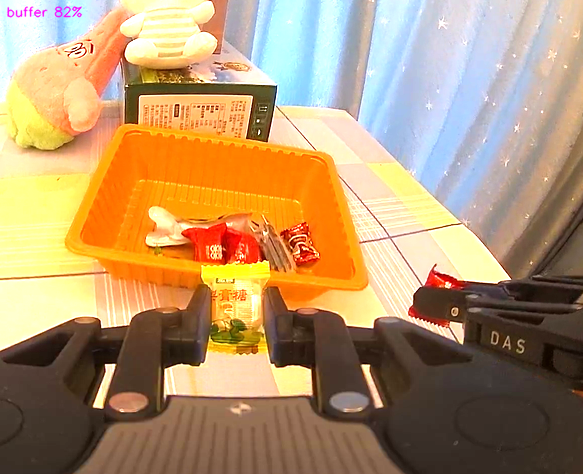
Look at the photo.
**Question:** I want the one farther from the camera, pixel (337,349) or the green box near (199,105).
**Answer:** green box near (199,105)

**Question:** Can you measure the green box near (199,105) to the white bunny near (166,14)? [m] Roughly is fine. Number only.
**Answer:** 0.13

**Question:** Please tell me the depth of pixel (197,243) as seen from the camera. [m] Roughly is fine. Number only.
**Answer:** 0.36

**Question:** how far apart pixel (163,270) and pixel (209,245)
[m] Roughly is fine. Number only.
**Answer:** 0.06

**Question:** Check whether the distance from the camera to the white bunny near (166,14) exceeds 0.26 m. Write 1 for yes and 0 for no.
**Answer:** 1

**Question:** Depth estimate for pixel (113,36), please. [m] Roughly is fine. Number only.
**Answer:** 0.46

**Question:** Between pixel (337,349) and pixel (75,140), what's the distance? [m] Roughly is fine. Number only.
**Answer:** 0.55

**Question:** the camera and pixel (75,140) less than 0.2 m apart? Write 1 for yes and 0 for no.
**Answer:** 0

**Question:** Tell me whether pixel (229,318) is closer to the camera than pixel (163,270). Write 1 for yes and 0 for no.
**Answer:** 1

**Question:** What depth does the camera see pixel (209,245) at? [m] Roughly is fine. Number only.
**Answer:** 0.36

